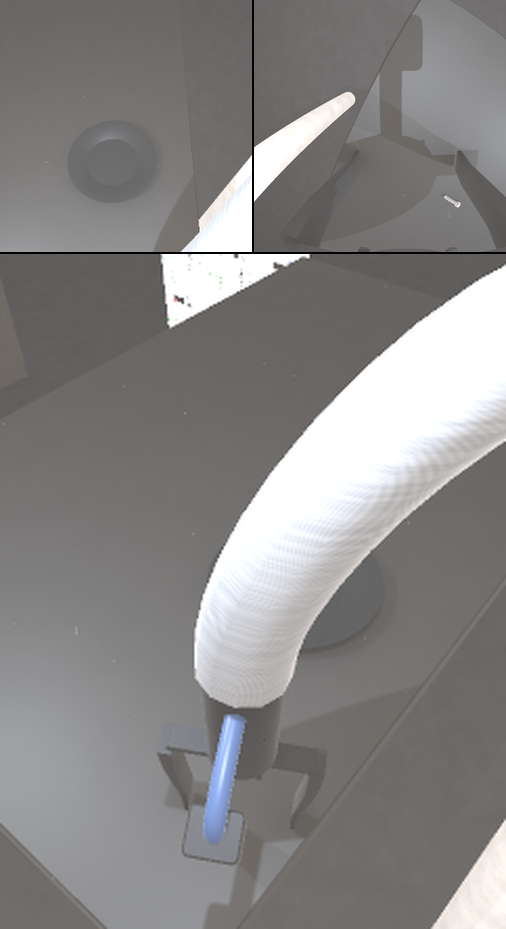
Input: What distance is the bolt located at (x=452, y=201) from the camera at?
Output: 18.3 cm
Input: I need to know which is nearer the camera, the spot at (x=359, y=10) or the spot at (x=266, y=132).
Output: the spot at (x=359, y=10)
Input: How far away from the viewer does the spot at (x=364, y=79) sit?
Output: 106.1 cm
Input: depth from camera for the spot at (x=479, y=141)
Output: 16.2 cm
Input: 7 cm — is the spot at (x=500, y=159) closer than that to the camera? Answer yes or no.
Output: no
Input: Is the spot at (x=295, y=184) or the spot at (x=501, y=134) the nearer one?
Output: the spot at (x=501, y=134)
Input: How far is the bolt located at (x=452, y=201) to the spot at (x=364, y=79)?
Output: 96.2 cm
